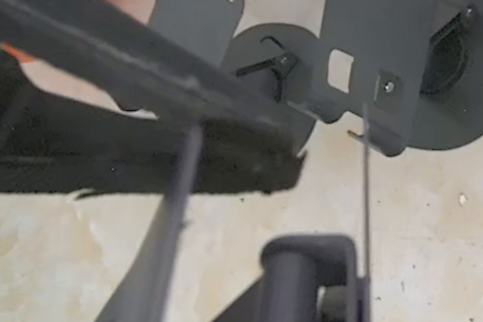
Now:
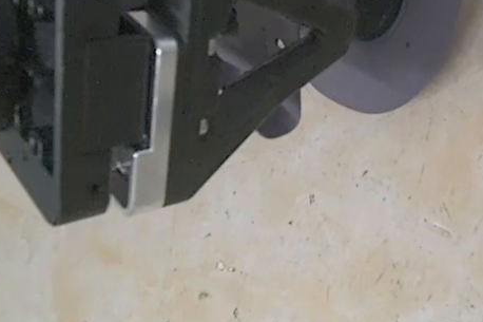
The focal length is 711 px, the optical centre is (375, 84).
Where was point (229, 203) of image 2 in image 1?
[406, 274]
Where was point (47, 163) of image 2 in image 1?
moved
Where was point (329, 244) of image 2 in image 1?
out of view
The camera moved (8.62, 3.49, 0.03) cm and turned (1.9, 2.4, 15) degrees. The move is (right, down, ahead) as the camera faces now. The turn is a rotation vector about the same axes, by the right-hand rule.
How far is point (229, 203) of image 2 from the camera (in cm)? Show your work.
Same point in image 1: (406, 274)
Lens distortion: small, but non-square pixels can throw off triangulation
Estimated depth ≈ 31.2 cm
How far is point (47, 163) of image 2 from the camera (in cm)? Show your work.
Same point in image 1: it moved, so can't triangulate
Estimated depth ≈ 15.6 cm
